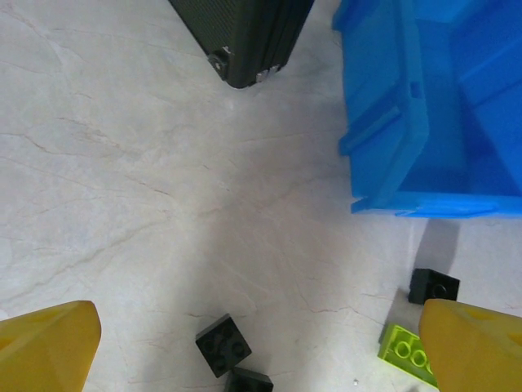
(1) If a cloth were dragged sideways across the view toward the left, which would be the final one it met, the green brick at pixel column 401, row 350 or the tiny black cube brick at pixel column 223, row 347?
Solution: the tiny black cube brick
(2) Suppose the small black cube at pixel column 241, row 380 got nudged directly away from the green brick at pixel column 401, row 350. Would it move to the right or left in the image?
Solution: left
